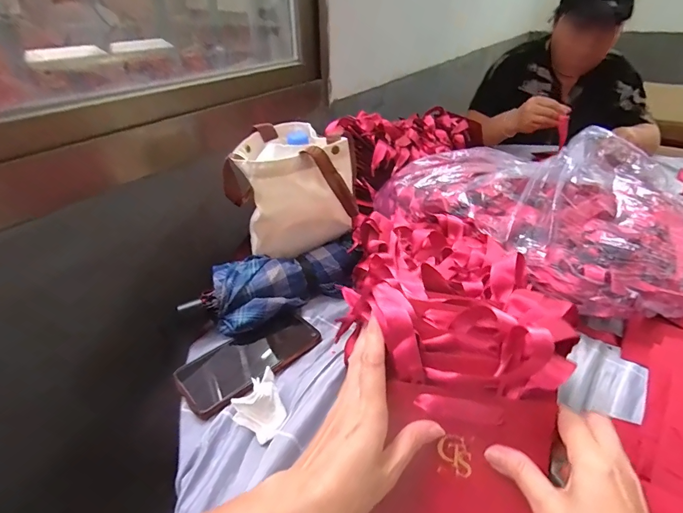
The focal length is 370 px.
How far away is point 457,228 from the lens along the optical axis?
501 millimetres

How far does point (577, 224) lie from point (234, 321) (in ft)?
1.555

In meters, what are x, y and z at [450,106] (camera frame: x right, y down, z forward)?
(0.340, -0.468, 1.163)

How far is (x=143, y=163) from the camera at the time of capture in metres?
0.580

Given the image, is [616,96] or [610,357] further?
[616,96]

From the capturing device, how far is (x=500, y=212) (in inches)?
20.53

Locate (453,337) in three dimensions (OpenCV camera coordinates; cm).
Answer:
(9.0, 6.5, 29.8)

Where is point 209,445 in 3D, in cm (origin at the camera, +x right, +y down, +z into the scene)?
(-12.5, 18.0, 35.3)

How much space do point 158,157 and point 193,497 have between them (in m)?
0.492

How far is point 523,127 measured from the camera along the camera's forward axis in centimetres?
95.0

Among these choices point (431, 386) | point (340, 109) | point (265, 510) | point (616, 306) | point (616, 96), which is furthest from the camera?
point (616, 96)

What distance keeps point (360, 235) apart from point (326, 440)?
0.306 m

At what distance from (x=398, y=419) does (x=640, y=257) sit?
0.407 metres

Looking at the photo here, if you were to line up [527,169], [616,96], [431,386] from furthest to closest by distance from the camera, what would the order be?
[616,96], [527,169], [431,386]

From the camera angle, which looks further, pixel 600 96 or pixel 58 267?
pixel 600 96

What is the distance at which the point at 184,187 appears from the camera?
596mm

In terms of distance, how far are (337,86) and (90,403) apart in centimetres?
86.6

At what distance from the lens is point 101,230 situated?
51.6 cm

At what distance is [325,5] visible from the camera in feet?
2.470

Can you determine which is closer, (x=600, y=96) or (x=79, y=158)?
(x=79, y=158)

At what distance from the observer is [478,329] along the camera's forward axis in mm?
314

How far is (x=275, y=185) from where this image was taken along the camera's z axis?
45.2 cm

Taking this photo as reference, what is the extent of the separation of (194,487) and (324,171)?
1.234 ft
